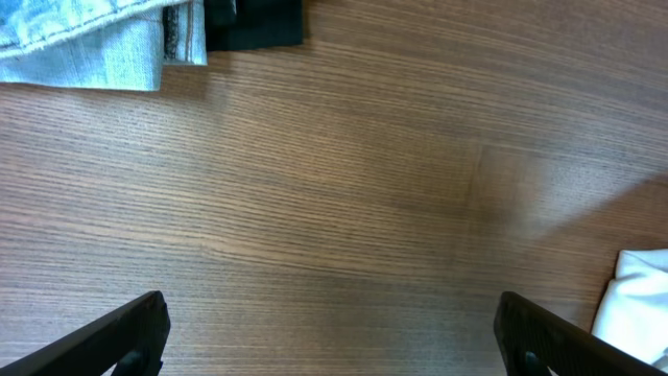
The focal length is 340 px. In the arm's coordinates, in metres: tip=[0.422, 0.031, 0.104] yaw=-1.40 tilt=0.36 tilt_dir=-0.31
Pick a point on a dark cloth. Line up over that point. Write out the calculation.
Dark cloth: at (246, 24)
Going straight down, the gripper lands at: (300, 217)
Error right in the picture: about -0.028 m
Error up in the picture: about 0.106 m
Picture right, in the arm's axes = (cos(yaw), sin(yaw)) = (cos(-1.40), sin(-1.40)) = (0.170, -0.985)
Picture up, in the arm's axes = (-sin(yaw), cos(yaw)) = (0.985, 0.170)
Move = error right * picture right + error up * picture up = -0.028 * (0.170, -0.985) + 0.106 * (0.985, 0.170) = (0.100, 0.046) m
Target = tip + move = (0.422, 0.031) + (0.100, 0.046) = (0.522, 0.077) m
Length of the move = sqrt(0.100^2 + 0.046^2) = 0.110 m
Lined up before the move (within 0.02 m)? 0.110 >= 0.02, so no
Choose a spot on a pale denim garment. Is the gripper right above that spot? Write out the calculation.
Pale denim garment: at (61, 52)
Going straight down, the gripper lands at: (300, 217)
Error right in the picture: about -0.101 m
Error up in the picture: about 0.081 m
Picture right, in the arm's axes = (cos(yaw), sin(yaw)) = (cos(-1.40), sin(-1.40)) = (0.170, -0.985)
Picture up, in the arm's axes = (-sin(yaw), cos(yaw)) = (0.985, 0.170)
Move = error right * picture right + error up * picture up = -0.101 * (0.170, -0.985) + 0.081 * (0.985, 0.170) = (0.063, 0.113) m
Target = tip + move = (0.422, 0.031) + (0.063, 0.113) = (0.485, 0.144) m
Length of the move = sqrt(0.063^2 + 0.113^2) = 0.129 m
Lined up (within 0.02 m)? 0.129 >= 0.02, so no
